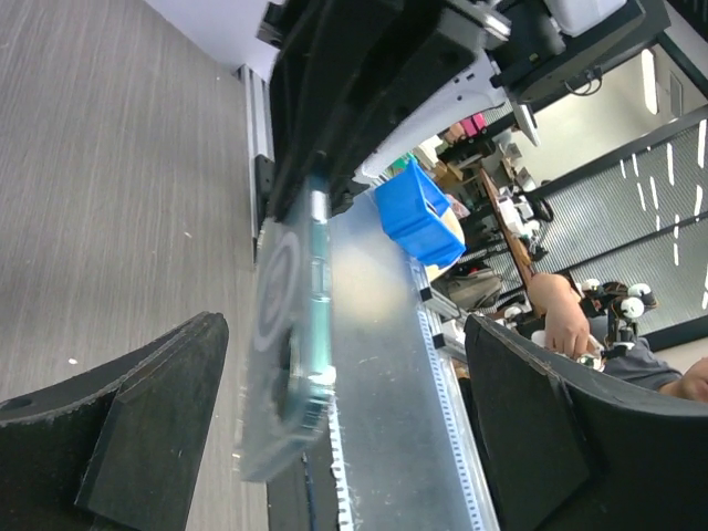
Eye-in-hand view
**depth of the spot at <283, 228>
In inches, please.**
around 8.2 in

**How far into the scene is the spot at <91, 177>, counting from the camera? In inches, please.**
around 15.6 in

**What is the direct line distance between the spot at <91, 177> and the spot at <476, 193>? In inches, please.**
around 179.2 in

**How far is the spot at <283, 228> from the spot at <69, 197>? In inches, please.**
around 10.6 in

